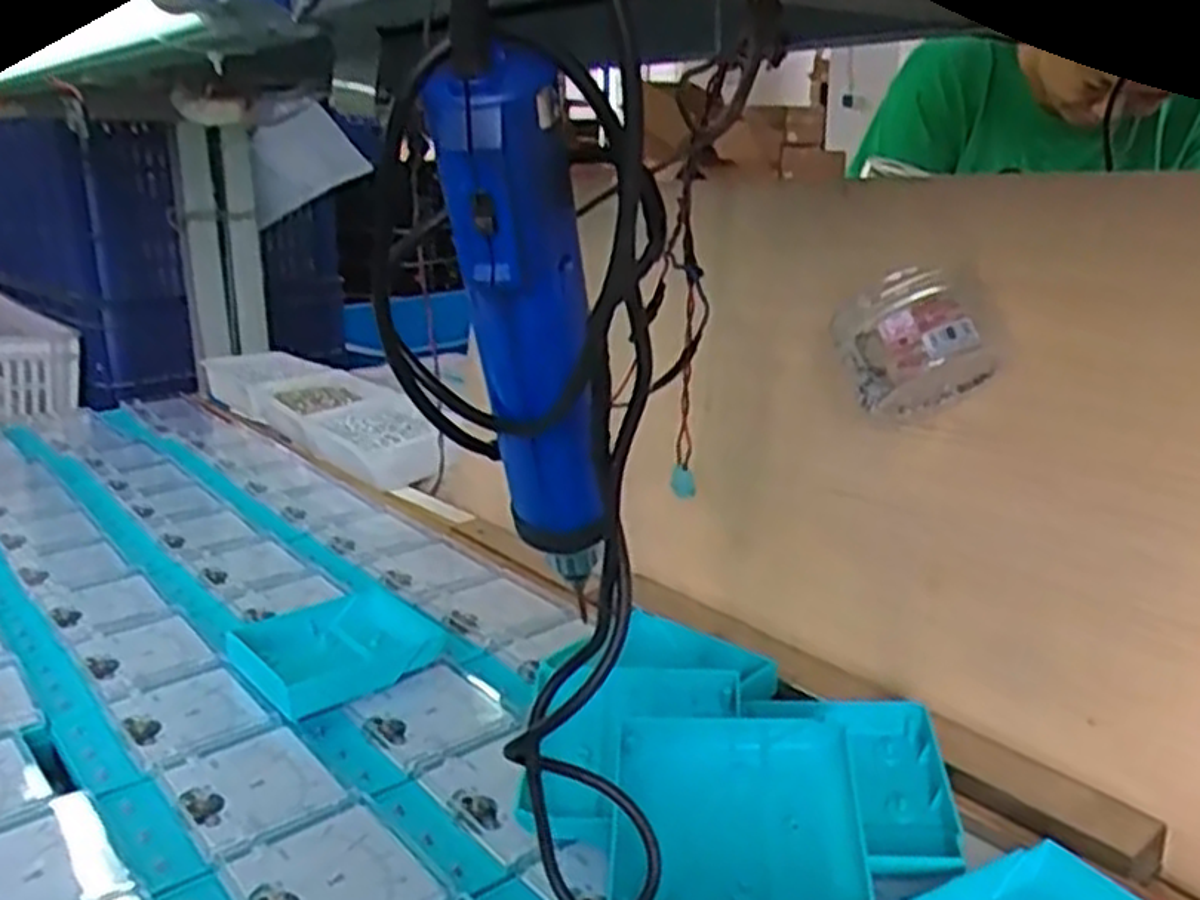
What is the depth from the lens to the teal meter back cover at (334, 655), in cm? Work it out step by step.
Opposite edges: (247, 681), (425, 615)
Physical span across the line of sight ≈ 12.9 cm
Span in pixels = √((425 - 247)² + (681 - 615)²) = 190 px
Focal length ≈ 1030 px
Depth = focal length · physical span / span in pixels = 1030 · 12.9 / 190 = 69.9 cm
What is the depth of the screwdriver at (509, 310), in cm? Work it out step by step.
Opposite edges: (498, 44), (567, 579)
Physical span across the line of sight ≈ 18.6 cm
Span in pixels = √((567 - 498)² + (579 - 44)²) = 539 px
Depth = focal length · physical span / span in pixels = 1030 · 18.6 / 539 = 35.5 cm
